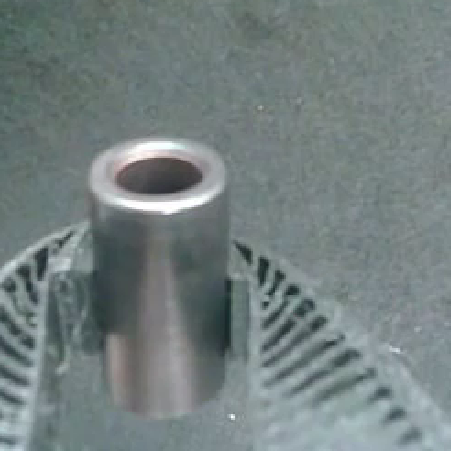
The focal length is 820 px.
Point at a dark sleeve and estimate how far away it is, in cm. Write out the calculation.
Position in the image: (154, 246)
Edge pixels: (156, 139), (168, 417)
Size in the image = √((168 − 156)² + (417 − 139)²) = 278 px
Real size ≈ 4.2 cm
Distance = focal length × real size / size in the image = 820 × 4.2 / 278 = 12.4 cm
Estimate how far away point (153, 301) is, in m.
0.12
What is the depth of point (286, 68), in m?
0.23
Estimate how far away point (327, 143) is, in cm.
22.4
